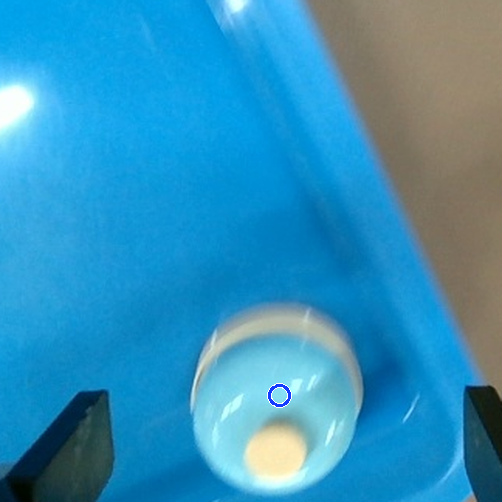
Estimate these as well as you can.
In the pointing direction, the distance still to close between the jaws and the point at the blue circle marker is 3.0 cm.
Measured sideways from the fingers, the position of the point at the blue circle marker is 0.4 cm to the left.
